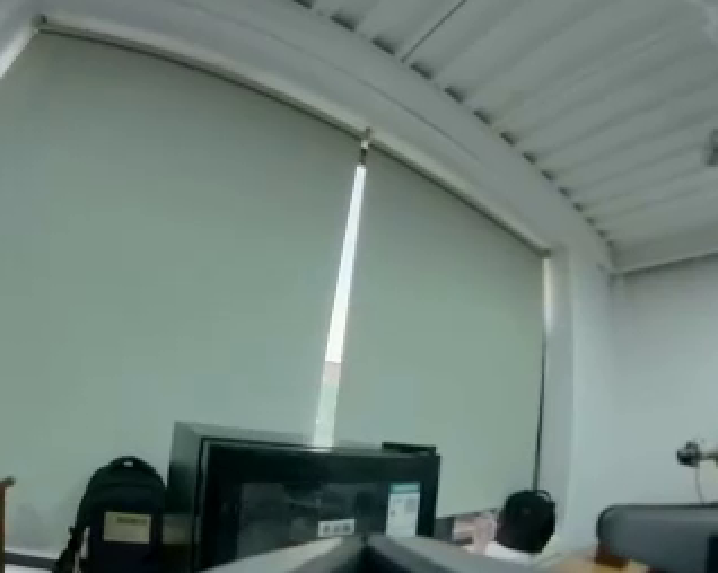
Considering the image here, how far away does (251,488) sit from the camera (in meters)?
0.343

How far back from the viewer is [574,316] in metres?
2.196

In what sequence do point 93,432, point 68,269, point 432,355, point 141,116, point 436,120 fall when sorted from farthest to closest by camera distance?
point 436,120
point 432,355
point 141,116
point 68,269
point 93,432

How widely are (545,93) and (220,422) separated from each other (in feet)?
7.214

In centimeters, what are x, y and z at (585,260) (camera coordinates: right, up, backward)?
(182.9, 28.3, -255.0)

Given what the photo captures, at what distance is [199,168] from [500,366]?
6.069 feet

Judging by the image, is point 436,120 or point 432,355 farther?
point 436,120

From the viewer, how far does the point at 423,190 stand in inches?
75.11

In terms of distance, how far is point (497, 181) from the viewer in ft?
6.733

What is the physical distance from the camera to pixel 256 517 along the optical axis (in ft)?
1.094

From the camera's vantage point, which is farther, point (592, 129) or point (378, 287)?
point (592, 129)

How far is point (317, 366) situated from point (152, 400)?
0.628m

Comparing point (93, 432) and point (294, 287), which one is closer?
point (93, 432)

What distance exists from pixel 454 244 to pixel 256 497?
1.798 m

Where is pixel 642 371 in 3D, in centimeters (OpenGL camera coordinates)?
(246.2, -59.8, -241.2)

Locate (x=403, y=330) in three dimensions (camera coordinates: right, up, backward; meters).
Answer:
(0.207, -0.202, -1.581)

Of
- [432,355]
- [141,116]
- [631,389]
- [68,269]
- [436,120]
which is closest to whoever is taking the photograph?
[68,269]

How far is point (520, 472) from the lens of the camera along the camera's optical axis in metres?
1.834

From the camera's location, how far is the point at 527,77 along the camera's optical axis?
1.615 m

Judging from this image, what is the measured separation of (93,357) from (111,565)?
2.081 ft

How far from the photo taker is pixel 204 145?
131.2 centimetres

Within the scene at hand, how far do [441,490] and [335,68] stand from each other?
2.095 metres

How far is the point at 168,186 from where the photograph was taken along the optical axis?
3.907 feet
